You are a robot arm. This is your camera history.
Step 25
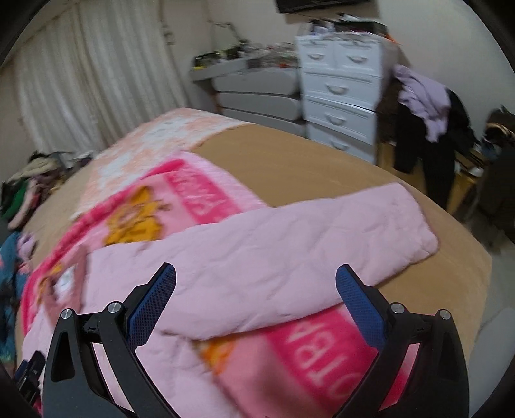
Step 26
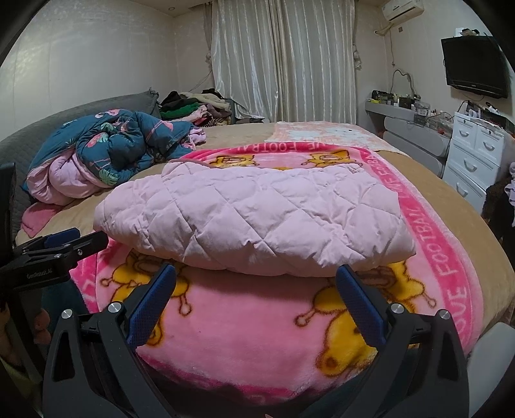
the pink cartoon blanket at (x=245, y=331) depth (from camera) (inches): 8.5
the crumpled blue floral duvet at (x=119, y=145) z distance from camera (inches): 31.2
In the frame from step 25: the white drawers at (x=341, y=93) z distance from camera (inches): 33.8
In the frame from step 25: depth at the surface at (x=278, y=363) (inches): 6.6
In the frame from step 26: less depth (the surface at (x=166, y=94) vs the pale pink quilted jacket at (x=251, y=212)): pale pink quilted jacket at (x=251, y=212)
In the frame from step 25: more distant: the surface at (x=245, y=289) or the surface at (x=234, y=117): surface at (x=234, y=117)
